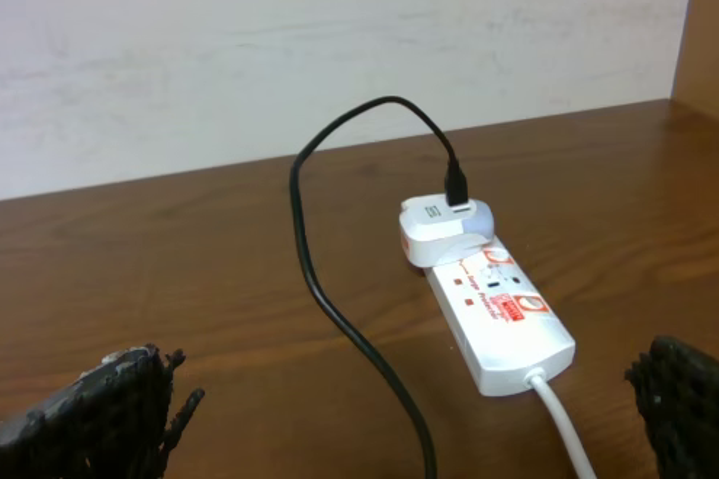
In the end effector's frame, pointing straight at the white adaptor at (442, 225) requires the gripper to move down.
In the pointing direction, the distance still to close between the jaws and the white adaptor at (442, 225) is 9.5 in.
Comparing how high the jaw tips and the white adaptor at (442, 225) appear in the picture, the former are lower.
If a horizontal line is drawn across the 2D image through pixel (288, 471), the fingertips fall above it.
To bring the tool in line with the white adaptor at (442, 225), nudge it right.
